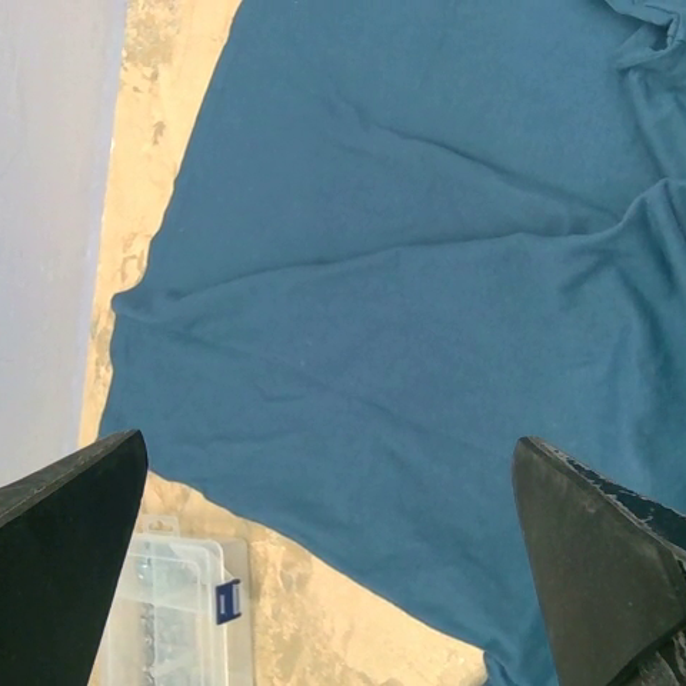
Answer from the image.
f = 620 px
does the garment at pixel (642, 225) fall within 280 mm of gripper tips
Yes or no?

yes

